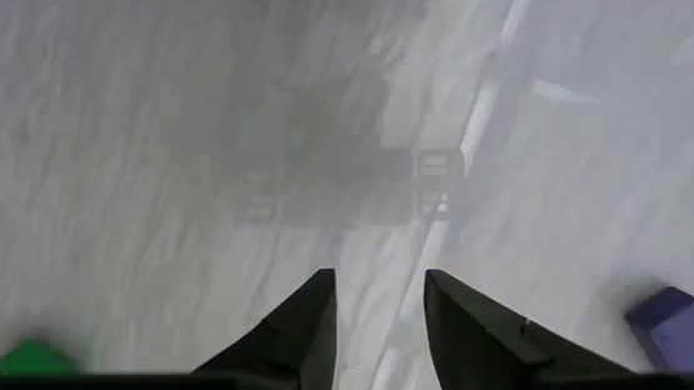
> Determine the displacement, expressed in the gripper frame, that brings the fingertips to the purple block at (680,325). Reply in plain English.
Head 0.133 m right, 0.046 m down and 0.048 m forward.
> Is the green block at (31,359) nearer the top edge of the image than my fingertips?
No.
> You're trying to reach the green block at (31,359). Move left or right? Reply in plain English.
Left, no doubt.
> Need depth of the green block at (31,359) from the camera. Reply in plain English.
0.173 m.
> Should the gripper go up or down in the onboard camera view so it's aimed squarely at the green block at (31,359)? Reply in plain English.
That's a move down.
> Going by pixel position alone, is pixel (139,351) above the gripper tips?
No.
